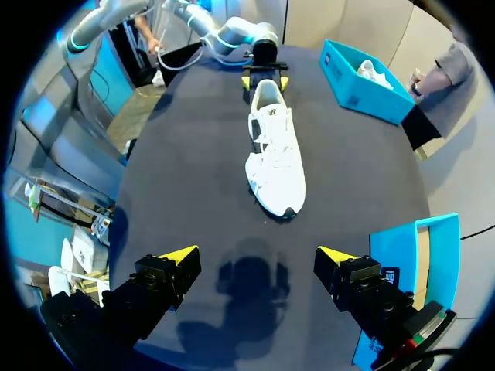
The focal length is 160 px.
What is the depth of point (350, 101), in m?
0.414
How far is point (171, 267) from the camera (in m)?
0.074
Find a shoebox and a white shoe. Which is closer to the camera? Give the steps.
Shoebox: at (358, 93), depth ≈ 37.4 cm
White shoe: at (274, 166), depth ≈ 28.1 cm
Comparison: 28.1 < 37.4
Answer: white shoe
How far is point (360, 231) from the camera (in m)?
0.306
